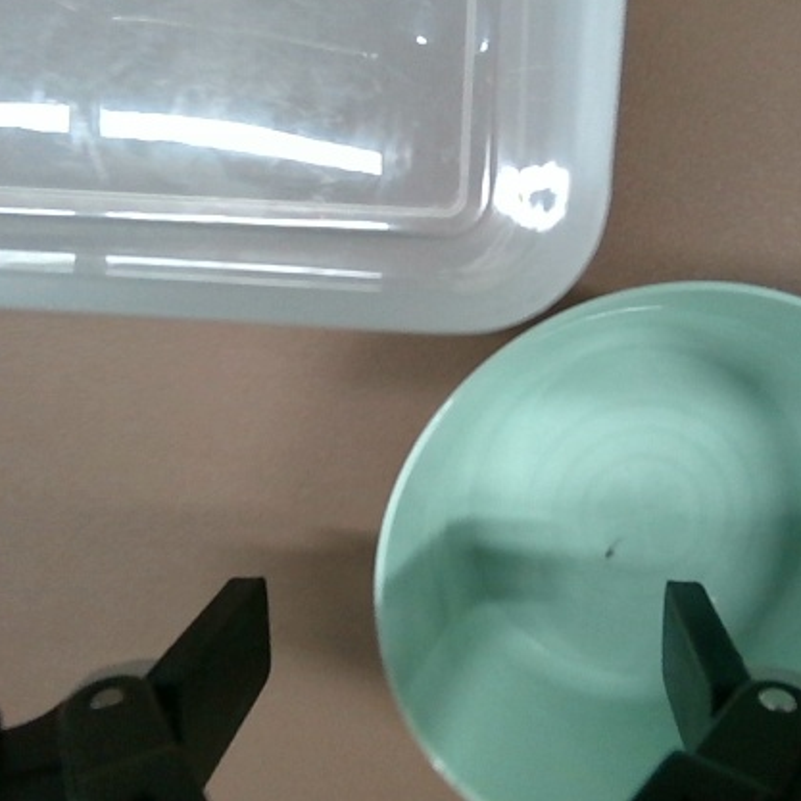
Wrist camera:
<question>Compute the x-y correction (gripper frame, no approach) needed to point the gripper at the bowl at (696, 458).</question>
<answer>5.6 centimeters right, 3.3 centimeters up.</answer>
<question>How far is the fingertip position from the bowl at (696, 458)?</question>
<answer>7.0 centimeters.</answer>
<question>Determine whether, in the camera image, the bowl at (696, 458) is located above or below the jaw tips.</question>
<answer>Above.</answer>
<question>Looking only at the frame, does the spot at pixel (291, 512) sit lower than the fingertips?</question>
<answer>No.</answer>
